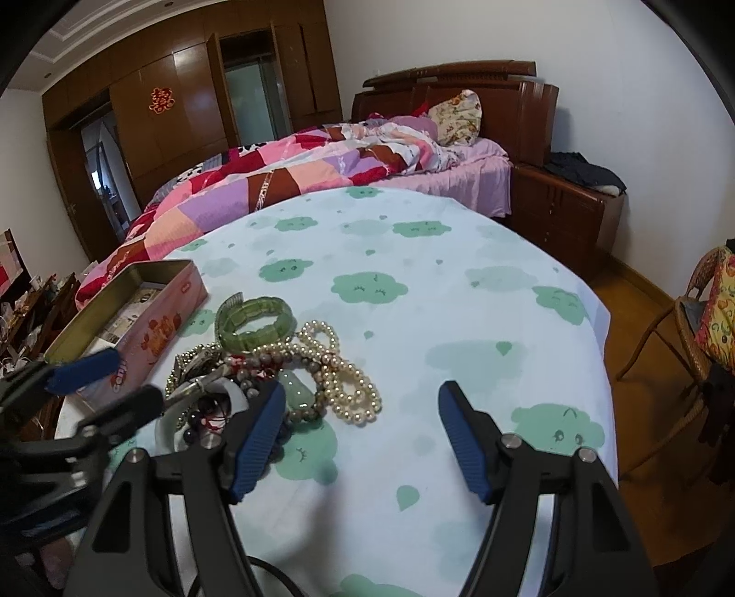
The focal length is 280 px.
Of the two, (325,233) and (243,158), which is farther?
(243,158)

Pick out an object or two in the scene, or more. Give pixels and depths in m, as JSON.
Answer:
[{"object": "cloth-covered table", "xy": [459, 284], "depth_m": 0.236}]

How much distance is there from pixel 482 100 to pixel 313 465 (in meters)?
1.760

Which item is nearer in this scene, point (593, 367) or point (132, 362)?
point (593, 367)

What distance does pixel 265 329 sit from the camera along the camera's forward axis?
21.1 centimetres

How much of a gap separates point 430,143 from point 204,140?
2.651 m

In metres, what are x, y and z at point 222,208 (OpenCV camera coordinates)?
(-0.439, -0.339, 0.787)

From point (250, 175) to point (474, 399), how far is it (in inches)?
40.55

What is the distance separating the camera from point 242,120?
9.533 ft

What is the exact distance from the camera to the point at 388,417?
15.8 cm

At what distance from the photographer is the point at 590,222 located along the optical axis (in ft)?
2.730

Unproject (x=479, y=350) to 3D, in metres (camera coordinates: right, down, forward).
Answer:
(0.082, 0.025, 0.178)

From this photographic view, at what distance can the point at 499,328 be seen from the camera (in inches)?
7.39

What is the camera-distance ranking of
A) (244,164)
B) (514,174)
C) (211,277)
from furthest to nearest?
(514,174), (244,164), (211,277)

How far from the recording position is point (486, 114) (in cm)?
114.4

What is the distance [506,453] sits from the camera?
0.223ft

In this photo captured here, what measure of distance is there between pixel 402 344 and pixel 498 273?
119 millimetres

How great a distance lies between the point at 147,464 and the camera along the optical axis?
2.19 inches
